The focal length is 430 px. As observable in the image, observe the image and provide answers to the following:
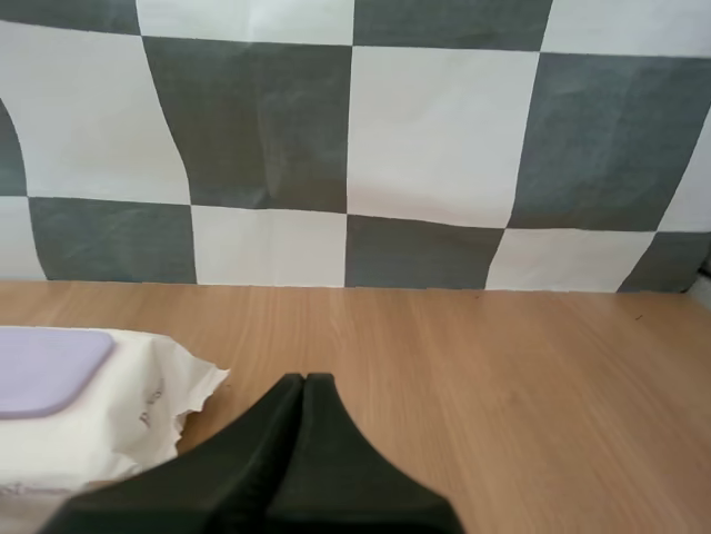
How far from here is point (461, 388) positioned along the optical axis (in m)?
0.338

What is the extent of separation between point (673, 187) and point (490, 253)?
0.181m

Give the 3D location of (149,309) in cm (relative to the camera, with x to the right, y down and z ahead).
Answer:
(-19.8, 3.6, 40.6)

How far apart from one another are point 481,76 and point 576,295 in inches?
10.53

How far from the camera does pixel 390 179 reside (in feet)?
1.305

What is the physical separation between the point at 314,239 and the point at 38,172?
0.266 m

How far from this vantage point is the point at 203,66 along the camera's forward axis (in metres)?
0.333

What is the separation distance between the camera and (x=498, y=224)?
0.425 metres

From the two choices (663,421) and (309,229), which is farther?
(309,229)

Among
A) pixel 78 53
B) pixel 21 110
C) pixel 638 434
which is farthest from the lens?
pixel 21 110

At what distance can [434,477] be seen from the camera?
0.266m

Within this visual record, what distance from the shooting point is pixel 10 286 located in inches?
16.72

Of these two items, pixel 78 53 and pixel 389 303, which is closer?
pixel 78 53

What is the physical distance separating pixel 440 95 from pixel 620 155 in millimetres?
180

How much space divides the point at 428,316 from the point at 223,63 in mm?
286

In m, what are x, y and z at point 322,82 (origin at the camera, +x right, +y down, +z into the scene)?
(-0.028, -0.151, 0.343)

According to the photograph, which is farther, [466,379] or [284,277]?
[284,277]

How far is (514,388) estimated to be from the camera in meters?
0.342

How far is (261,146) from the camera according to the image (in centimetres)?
37.8

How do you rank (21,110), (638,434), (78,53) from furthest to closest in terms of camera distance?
1. (21,110)
2. (78,53)
3. (638,434)

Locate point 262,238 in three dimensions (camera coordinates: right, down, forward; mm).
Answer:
(-97, -33, 438)

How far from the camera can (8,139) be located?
15.01 inches

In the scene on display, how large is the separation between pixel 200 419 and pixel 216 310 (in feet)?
0.449
